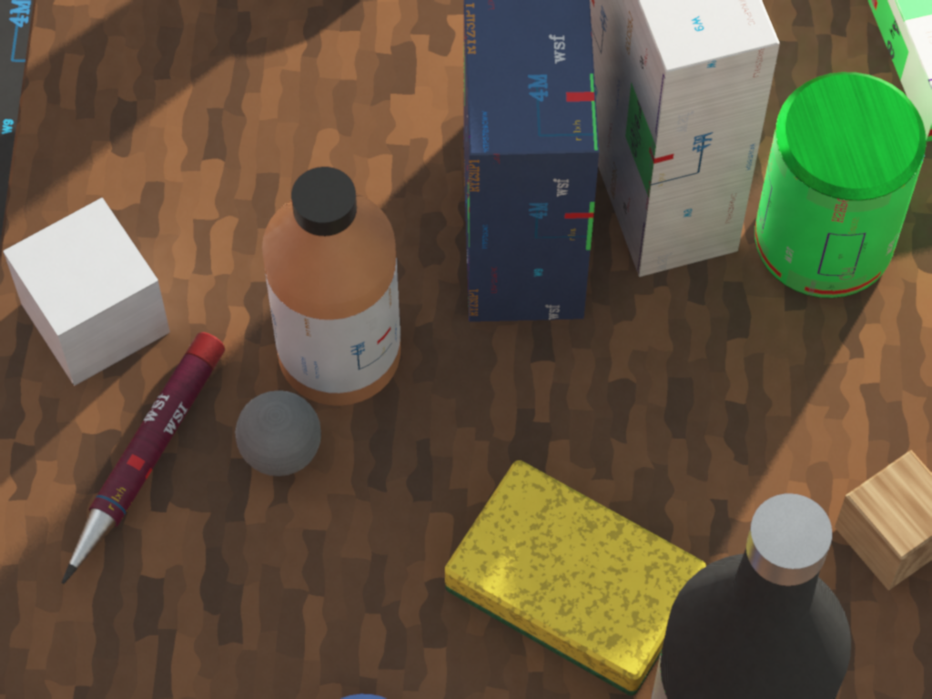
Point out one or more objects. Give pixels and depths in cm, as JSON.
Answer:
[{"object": "bottle", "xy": [760, 616], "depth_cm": 95.6}, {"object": "ball", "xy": [278, 433], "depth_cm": 122.0}]

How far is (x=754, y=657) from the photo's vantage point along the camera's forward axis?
0.976m

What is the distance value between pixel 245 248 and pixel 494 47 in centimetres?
21.4

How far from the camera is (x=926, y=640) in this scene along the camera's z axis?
1.215 meters

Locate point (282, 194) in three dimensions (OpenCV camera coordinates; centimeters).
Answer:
(-9.8, -8.3, 132.9)

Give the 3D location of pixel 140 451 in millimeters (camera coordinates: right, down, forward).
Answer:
(-163, 51, 1242)

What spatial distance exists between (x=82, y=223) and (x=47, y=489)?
0.136 meters

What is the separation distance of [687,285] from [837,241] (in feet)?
0.313

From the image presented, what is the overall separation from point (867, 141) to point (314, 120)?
0.312 m

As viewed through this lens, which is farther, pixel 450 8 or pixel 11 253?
pixel 450 8

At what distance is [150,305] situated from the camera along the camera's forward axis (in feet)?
4.123

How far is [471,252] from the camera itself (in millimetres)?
1227

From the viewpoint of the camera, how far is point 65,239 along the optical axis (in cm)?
125.1

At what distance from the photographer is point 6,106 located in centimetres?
236.9

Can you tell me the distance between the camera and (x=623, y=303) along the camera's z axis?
129.9 cm

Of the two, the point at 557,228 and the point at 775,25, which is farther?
the point at 775,25

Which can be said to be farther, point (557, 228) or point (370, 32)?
point (370, 32)

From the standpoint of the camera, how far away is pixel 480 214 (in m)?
1.193
